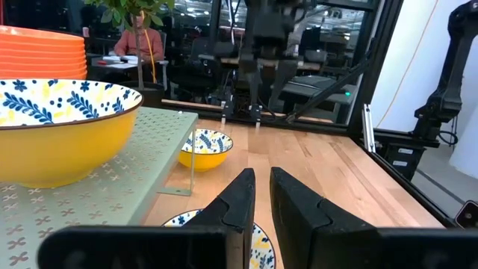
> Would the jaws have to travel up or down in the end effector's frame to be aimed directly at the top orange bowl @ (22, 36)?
up
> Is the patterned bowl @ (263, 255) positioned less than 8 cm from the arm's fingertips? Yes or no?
no
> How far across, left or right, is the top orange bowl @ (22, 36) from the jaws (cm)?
22 cm to the left
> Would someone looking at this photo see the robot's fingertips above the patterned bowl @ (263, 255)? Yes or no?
yes
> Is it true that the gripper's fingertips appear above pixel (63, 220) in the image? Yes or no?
yes
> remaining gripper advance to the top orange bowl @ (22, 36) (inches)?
roughly 6 in
